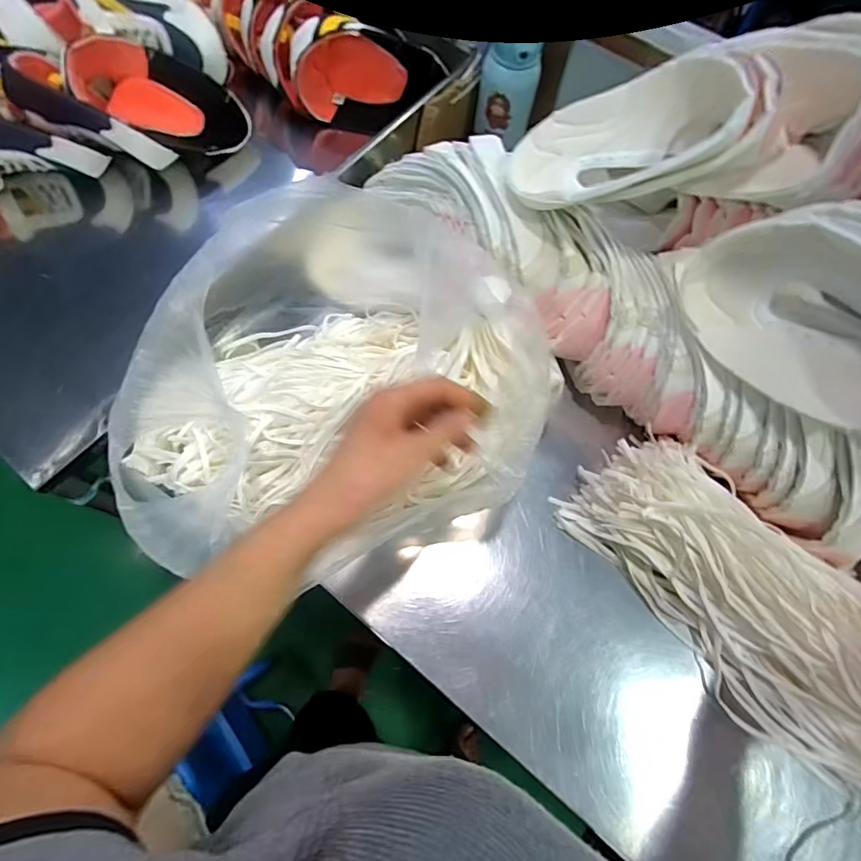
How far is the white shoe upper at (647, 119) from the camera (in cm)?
48.2
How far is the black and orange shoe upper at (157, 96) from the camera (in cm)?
70.3
